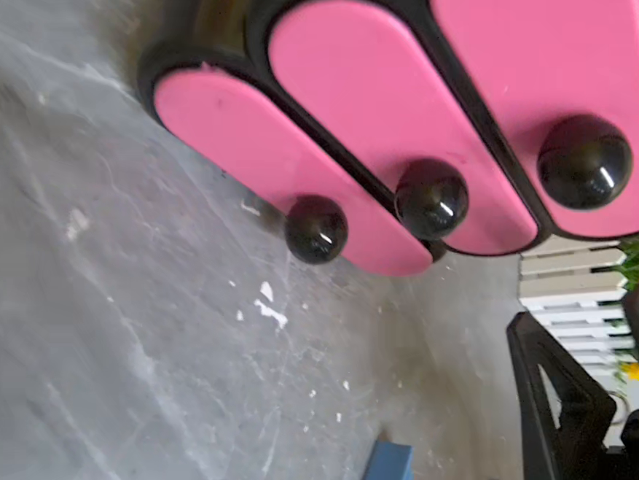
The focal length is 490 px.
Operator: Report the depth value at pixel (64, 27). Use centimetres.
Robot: approximately 18.6 centimetres
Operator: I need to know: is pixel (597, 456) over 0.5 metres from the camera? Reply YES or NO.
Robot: NO
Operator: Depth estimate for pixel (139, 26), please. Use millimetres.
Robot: approximately 212 millimetres
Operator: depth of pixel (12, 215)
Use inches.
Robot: approximately 6.5 inches
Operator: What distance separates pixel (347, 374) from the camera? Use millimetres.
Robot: approximately 296 millimetres
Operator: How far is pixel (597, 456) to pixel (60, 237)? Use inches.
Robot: approximately 9.4 inches
